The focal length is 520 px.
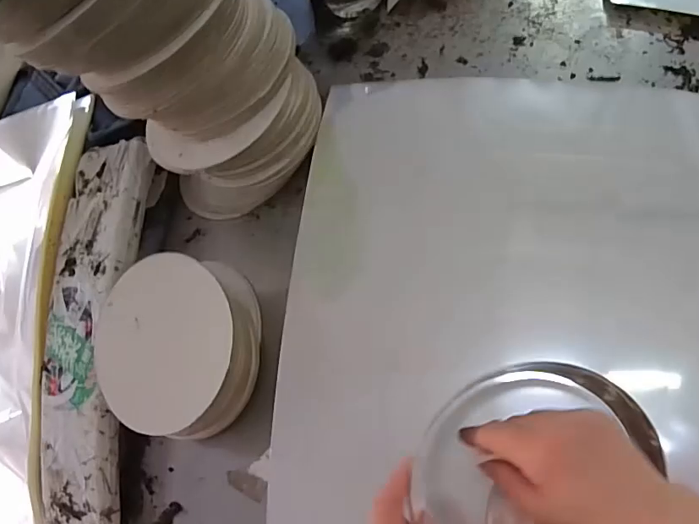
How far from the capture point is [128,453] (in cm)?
49.6

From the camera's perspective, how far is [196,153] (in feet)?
1.484

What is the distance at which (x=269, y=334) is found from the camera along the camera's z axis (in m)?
0.476

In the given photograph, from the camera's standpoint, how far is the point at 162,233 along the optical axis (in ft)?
1.876

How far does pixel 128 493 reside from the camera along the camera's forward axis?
48.3 centimetres

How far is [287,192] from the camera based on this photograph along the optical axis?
530 mm

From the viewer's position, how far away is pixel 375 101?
0.560 meters

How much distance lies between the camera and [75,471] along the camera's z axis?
0.449 metres

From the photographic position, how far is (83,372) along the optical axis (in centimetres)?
47.4
